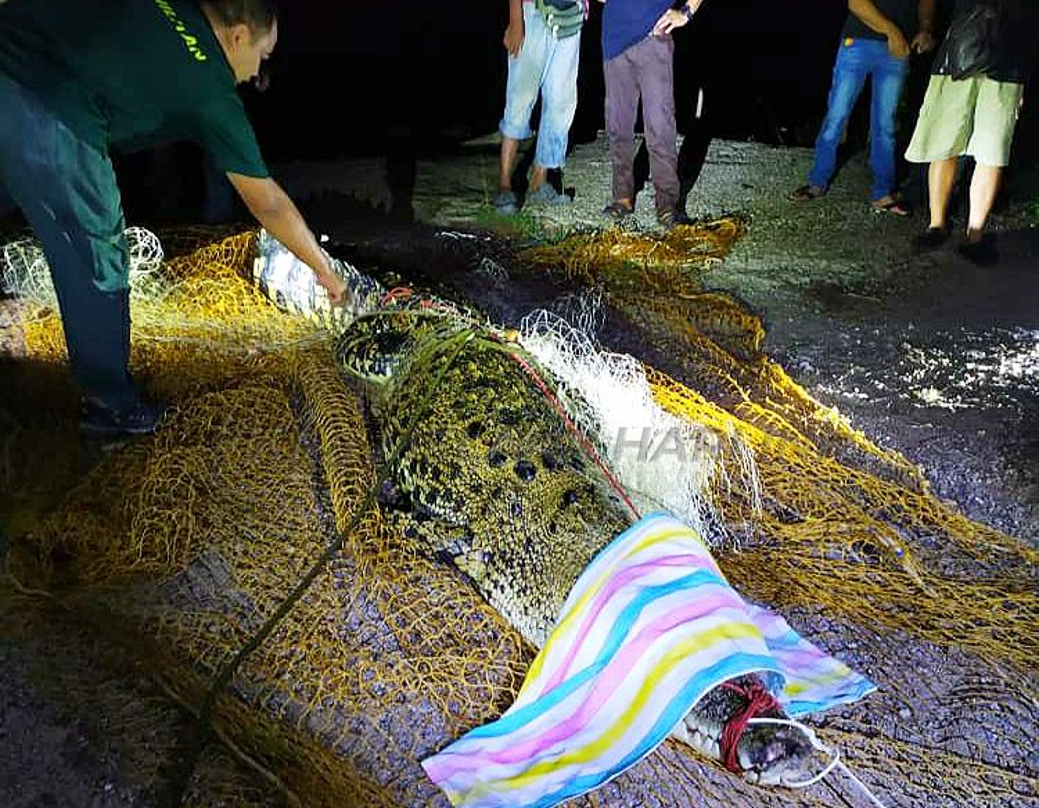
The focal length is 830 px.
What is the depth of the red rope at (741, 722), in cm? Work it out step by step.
Opposite edges: (747, 681), (741, 773)
Physical size ≈ 26.0 cm
Apparent size = √((747 − 741)² + (773 − 681)²) = 92 px
Depth = focal length × physical size ÷ apparent size = 830 × 26.0 ÷ 92 = 234.6 cm
